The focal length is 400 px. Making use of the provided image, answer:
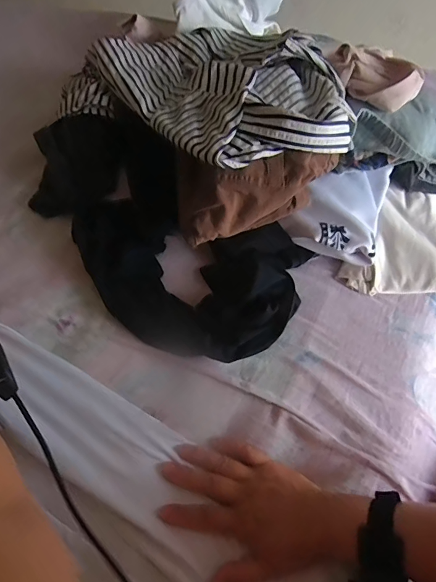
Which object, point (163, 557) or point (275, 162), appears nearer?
point (163, 557)

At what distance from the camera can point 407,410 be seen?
1.496ft

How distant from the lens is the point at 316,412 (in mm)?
454

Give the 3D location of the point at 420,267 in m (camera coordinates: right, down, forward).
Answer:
(0.273, -0.032, 0.536)

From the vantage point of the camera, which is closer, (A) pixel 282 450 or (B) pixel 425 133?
(A) pixel 282 450

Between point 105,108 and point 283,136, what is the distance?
12.39 inches

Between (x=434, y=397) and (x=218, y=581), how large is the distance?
31.6cm

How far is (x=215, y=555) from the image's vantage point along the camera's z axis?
1.268 ft

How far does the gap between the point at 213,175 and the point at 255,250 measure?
117 millimetres

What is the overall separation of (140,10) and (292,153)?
1.883 meters

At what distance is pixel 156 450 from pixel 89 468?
0.071m

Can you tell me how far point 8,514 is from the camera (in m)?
0.249

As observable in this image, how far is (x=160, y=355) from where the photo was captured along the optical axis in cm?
48.9

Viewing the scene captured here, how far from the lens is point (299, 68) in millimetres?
546

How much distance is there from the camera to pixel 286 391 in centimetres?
46.4

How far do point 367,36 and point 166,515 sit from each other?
6.190ft

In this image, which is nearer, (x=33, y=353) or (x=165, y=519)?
(x=165, y=519)

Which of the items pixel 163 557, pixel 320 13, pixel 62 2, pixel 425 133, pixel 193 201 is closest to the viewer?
pixel 163 557

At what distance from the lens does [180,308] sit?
495 mm

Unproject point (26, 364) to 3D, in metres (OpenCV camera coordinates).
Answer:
(-0.230, 0.088, 0.479)

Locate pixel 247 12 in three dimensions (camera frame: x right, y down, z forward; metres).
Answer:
(0.059, -0.560, 0.803)

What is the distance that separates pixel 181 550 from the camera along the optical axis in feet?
1.273

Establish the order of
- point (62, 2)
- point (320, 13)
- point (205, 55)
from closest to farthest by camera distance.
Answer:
point (205, 55) → point (320, 13) → point (62, 2)
